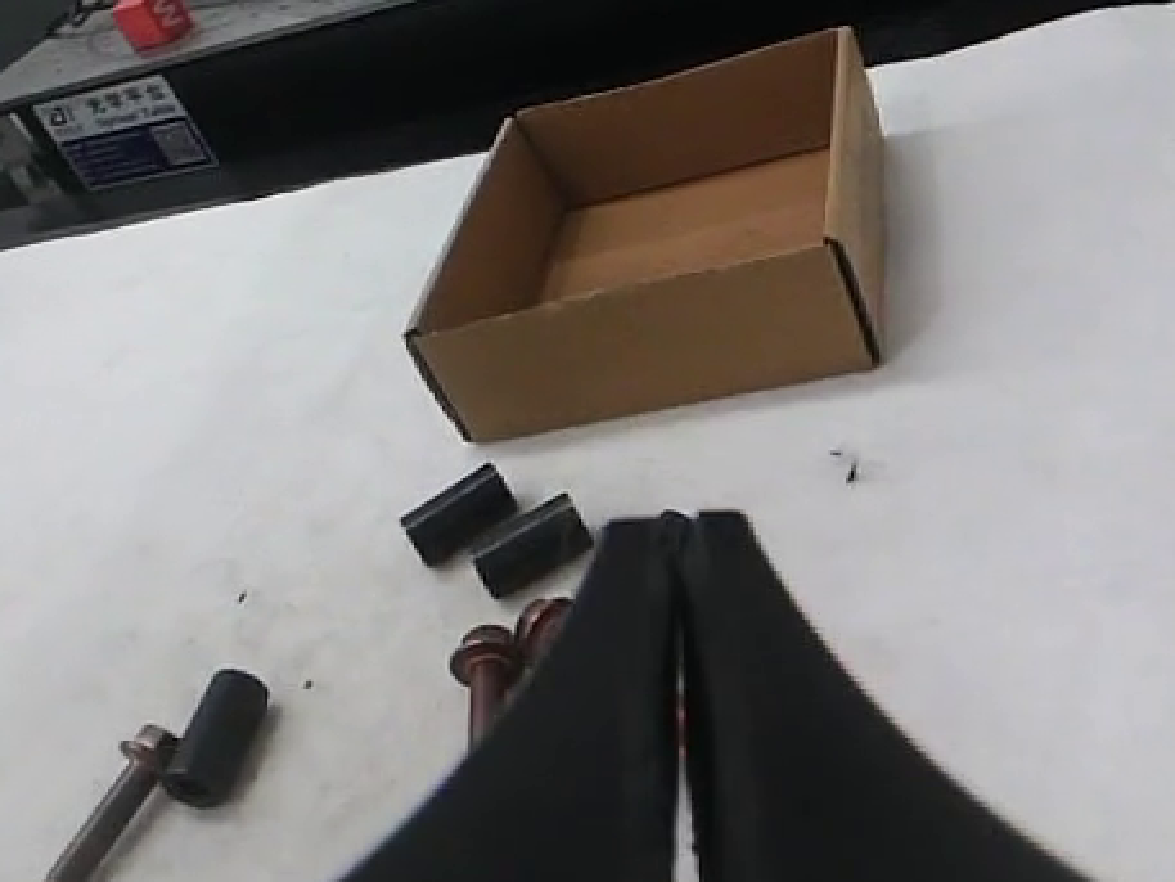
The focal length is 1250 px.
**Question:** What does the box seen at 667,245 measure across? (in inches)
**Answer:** Approximately 6.0 inches

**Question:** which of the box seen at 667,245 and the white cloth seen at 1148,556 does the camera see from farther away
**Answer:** The box

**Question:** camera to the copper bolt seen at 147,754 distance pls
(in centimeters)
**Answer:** Approximately 32.4 centimeters

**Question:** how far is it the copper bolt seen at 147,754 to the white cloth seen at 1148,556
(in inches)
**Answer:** Approximately 9.9 inches

